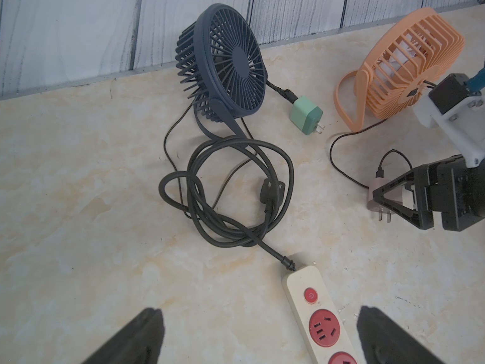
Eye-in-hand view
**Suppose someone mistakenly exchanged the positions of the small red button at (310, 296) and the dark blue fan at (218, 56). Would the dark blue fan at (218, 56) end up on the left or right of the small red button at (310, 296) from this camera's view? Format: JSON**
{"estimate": "right"}

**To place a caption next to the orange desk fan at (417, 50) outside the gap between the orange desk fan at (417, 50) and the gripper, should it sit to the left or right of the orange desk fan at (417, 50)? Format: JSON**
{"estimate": "right"}

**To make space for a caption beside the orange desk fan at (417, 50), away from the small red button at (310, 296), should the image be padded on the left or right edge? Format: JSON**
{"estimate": "right"}

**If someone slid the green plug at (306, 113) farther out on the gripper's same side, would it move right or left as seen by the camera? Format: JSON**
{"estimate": "right"}

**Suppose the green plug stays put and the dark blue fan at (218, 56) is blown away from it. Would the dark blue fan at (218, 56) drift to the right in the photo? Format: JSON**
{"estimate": "no"}

